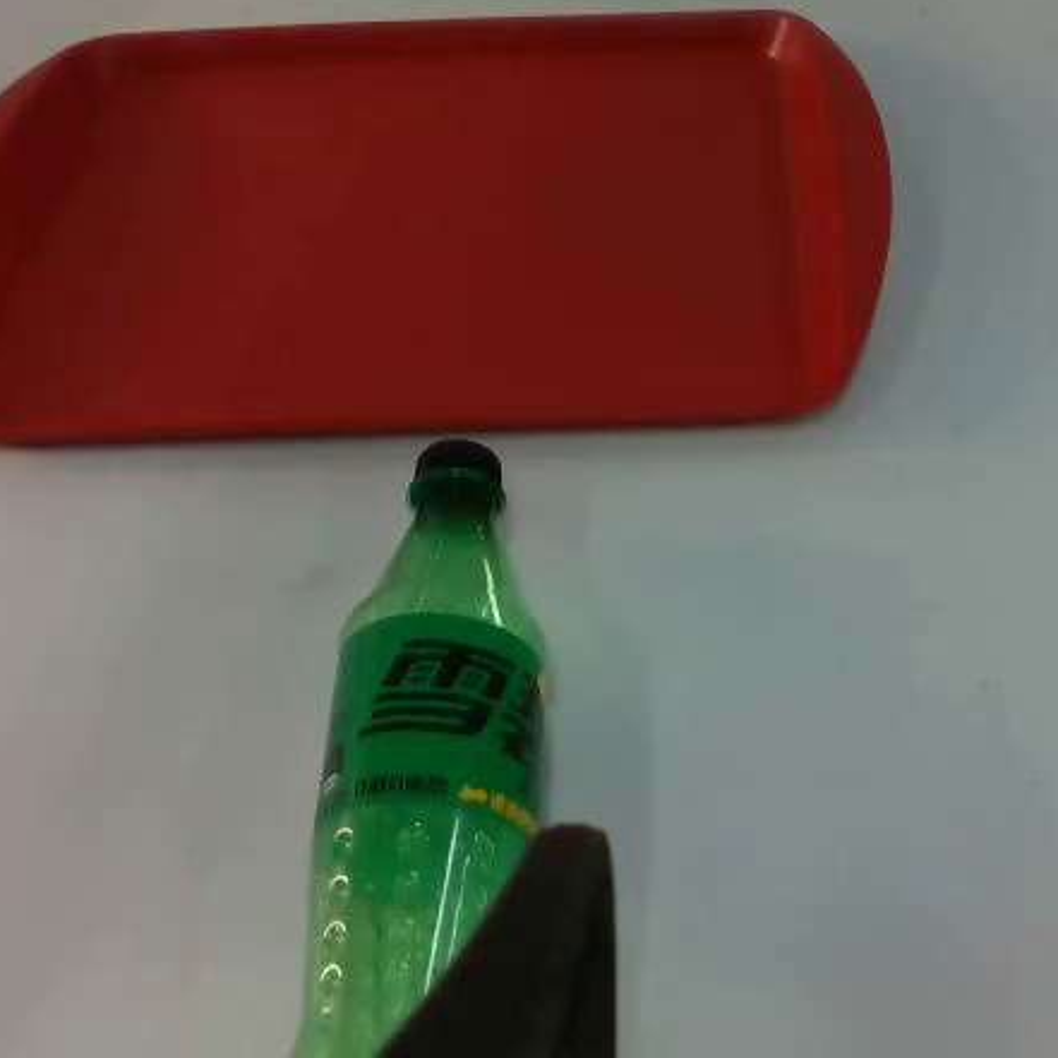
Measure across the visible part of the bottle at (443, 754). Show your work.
Real span ≈ 5.6 cm
Edge pixels: (328, 743), (536, 764)
Span in pixels = sqrt((536 - 328)^2 + (764 - 743)^2) = 209 px
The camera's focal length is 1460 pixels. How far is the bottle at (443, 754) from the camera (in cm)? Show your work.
Depth = focal length * real span / span in pixels = 1460 * 5.6 / 209 = 39.1 cm
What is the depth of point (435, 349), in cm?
56.4
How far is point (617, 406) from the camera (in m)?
0.54
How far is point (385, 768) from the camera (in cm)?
37.8
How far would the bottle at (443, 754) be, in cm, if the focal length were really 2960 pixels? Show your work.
Depth = focal length * real span / span in pixels = 2960 * 5.6 / 209 = 79.3 cm
